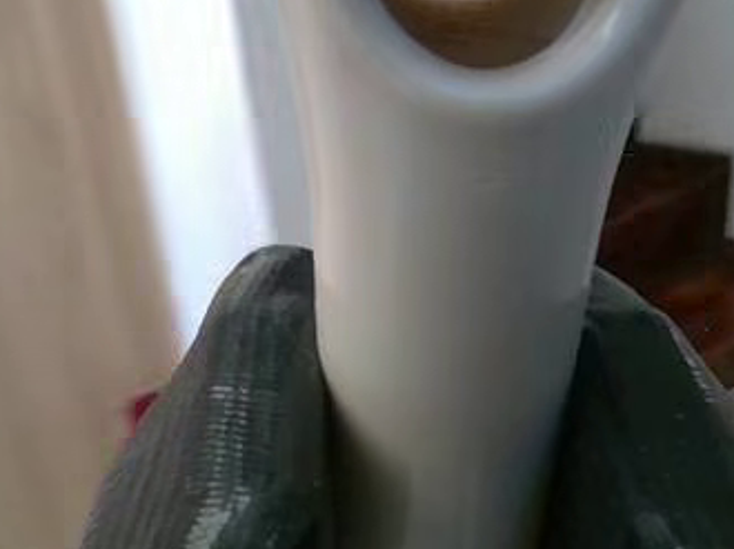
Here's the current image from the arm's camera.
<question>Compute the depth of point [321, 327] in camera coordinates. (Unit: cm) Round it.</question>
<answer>7 centimeters.</answer>
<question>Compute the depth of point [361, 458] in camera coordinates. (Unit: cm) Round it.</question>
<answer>7 centimeters.</answer>
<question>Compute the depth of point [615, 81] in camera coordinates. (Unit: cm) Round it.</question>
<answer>6 centimeters.</answer>
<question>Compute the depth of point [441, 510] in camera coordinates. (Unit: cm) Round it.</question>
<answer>7 centimeters.</answer>
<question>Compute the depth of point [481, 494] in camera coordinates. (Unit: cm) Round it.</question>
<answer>7 centimeters.</answer>
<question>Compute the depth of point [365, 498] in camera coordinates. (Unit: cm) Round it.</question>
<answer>7 centimeters.</answer>
